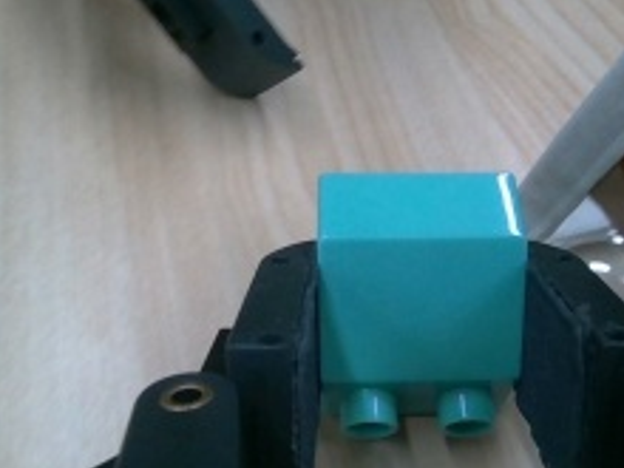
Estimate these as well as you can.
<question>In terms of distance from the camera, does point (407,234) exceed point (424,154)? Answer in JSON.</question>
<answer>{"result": false}</answer>
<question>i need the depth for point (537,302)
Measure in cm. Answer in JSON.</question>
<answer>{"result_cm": 7.8}</answer>
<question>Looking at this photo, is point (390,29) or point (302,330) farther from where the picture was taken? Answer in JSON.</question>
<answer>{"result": "point (390,29)"}</answer>
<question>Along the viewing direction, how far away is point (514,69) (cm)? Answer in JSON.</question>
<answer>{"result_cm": 16.5}</answer>
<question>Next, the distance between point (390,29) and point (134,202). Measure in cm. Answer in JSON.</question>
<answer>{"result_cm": 8.7}</answer>
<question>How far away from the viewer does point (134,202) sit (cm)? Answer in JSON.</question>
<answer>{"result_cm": 13.7}</answer>
